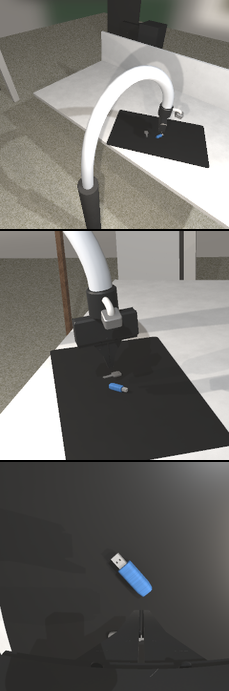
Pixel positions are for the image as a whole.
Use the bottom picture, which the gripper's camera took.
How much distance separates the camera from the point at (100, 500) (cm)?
17 centimetres
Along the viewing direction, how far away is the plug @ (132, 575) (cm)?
17 centimetres
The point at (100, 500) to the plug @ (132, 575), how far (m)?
0.07 metres
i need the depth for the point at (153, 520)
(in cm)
17 centimetres
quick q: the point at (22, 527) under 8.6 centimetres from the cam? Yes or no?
no
